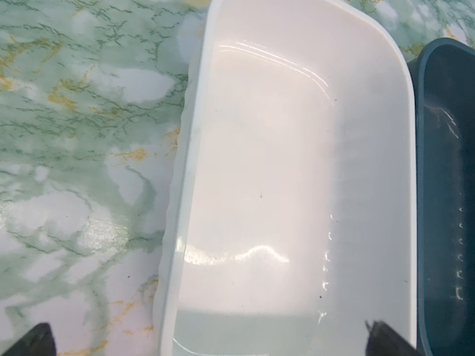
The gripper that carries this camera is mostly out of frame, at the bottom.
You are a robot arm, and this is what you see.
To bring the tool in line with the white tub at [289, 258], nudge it right.
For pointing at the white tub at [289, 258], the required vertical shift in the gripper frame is down.
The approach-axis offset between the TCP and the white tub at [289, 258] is 0.123 meters.
